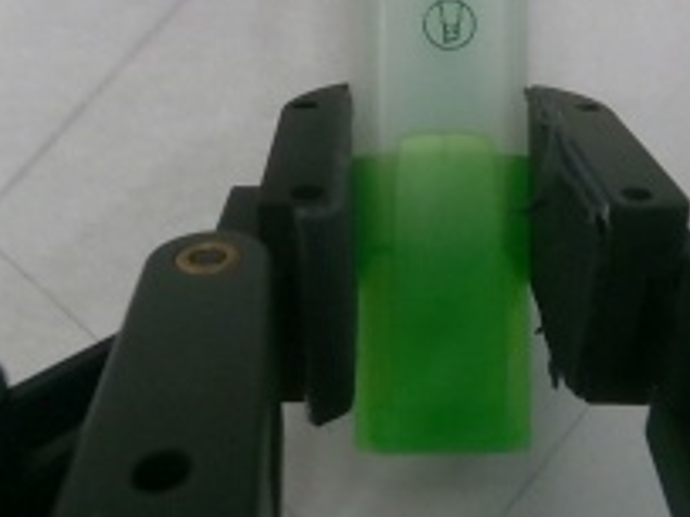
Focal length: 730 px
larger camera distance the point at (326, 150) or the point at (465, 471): The point at (465, 471).
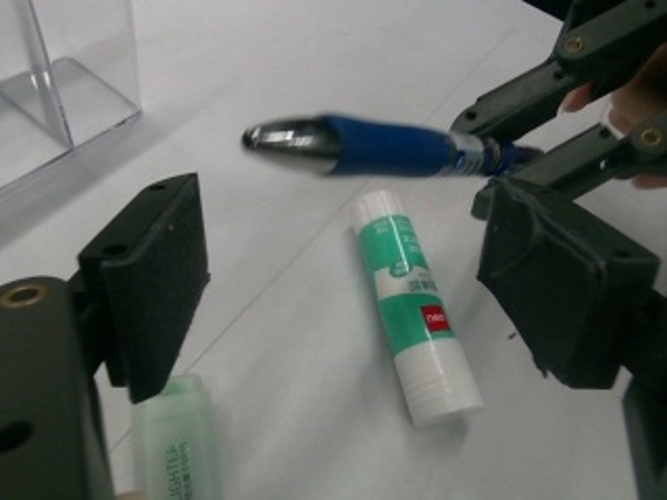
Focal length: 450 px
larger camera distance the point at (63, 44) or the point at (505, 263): The point at (63, 44).
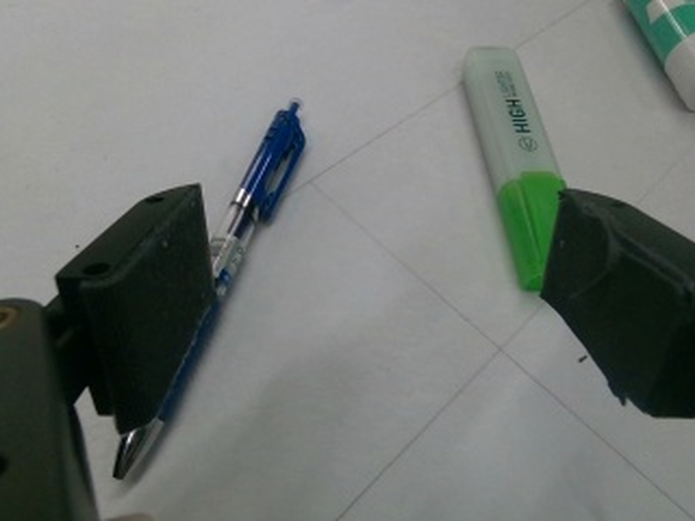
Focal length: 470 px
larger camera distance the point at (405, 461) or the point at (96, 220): The point at (96, 220).
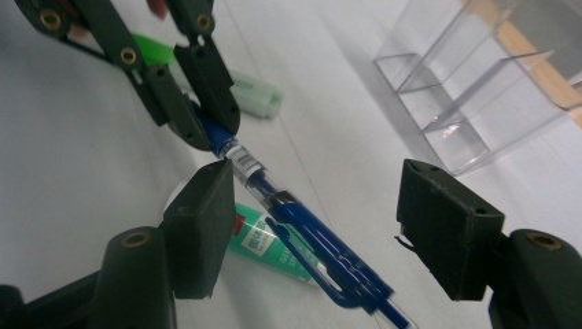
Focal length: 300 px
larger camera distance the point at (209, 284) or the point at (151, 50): The point at (151, 50).
